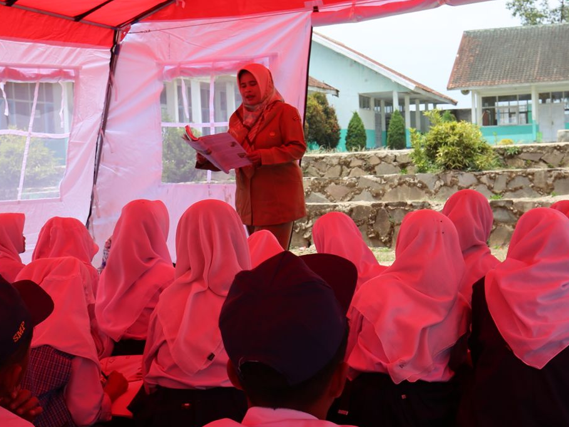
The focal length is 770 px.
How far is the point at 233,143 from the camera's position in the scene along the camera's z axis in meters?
4.49

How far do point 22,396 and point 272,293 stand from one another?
2.87ft

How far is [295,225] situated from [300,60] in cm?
346

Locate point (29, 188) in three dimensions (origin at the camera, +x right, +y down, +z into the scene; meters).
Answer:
(-2.20, -0.21, 6.65)

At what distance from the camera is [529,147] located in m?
10.2

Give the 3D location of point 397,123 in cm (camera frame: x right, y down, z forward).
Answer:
(211, -167, 1435)

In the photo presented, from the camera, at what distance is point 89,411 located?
8.35 ft

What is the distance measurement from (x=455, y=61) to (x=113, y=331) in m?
17.5

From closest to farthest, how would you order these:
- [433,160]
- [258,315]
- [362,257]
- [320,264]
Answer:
[258,315]
[320,264]
[362,257]
[433,160]

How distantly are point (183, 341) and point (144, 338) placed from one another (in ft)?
3.13

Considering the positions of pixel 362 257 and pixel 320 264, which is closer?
pixel 320 264

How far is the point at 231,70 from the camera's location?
669 centimetres

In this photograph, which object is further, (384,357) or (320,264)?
(320,264)

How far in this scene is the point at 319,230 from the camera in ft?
12.6

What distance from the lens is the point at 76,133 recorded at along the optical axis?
6.91 meters

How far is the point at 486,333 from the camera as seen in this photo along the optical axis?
2710 mm

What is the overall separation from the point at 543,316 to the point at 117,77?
210 inches

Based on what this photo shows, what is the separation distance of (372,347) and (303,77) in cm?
379

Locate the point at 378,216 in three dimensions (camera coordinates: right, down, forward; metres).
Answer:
(1.13, 0.03, 9.27)

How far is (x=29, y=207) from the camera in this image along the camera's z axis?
6.61 meters

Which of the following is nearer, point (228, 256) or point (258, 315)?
point (258, 315)

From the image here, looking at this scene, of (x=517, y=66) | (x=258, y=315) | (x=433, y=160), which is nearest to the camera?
(x=258, y=315)

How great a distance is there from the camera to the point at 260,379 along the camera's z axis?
1.29m
